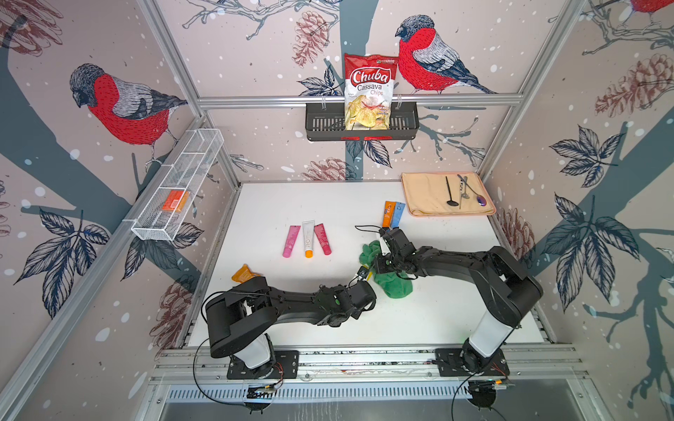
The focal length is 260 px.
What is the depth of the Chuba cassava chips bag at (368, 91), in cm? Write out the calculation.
True span ≈ 17.0 cm
Edges: (344, 91), (393, 91)
Apparent span = 393 − 344 = 49 px
Depth = focal length × true span / apparent span = 260 × 17.0 / 49 = 90.2 cm
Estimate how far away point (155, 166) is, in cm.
76.9
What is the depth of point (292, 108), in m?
1.014
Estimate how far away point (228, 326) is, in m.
0.439
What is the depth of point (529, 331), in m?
0.808
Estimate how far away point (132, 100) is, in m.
0.695
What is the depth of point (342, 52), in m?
0.863
